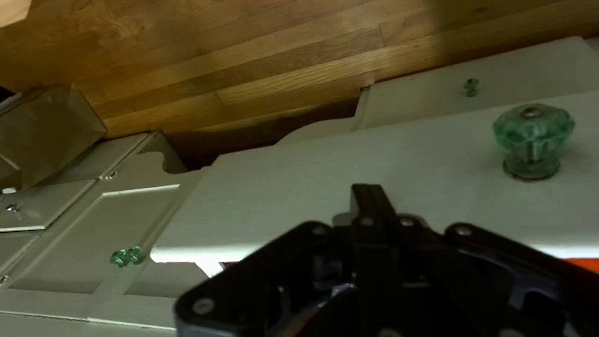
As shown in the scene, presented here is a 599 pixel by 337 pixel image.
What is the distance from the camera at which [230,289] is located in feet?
0.298

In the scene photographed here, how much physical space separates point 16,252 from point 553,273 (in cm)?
105.0

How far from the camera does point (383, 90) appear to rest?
836 millimetres

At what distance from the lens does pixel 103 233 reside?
0.770 m

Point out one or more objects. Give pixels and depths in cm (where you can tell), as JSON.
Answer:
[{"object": "green glass knob", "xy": [533, 141]}, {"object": "cardboard box", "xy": [52, 126], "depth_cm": 108.7}]

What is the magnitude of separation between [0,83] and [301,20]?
3.773ft

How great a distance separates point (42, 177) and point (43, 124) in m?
0.165

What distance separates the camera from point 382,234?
4.67 inches

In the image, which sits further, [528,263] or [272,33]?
[272,33]

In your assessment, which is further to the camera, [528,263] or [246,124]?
[246,124]

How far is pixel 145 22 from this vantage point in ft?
3.142

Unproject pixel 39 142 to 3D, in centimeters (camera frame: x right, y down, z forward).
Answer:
(-80.1, -8.4, 105.0)

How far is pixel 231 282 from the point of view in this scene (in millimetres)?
93

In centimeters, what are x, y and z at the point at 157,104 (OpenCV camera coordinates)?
(-47.6, -21.4, 113.2)

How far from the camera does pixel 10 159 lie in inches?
38.43

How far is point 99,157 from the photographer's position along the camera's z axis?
3.766 ft

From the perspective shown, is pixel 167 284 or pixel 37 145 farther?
pixel 37 145

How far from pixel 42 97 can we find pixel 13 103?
0.269ft
